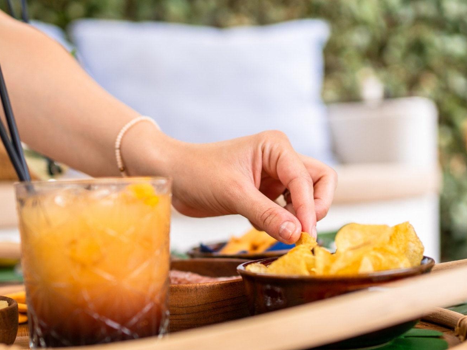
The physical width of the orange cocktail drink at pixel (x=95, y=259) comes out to 8.9 cm.
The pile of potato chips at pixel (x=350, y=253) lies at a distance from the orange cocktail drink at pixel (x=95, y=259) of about 14.7 cm.
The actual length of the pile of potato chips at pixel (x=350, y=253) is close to 10.4 cm.
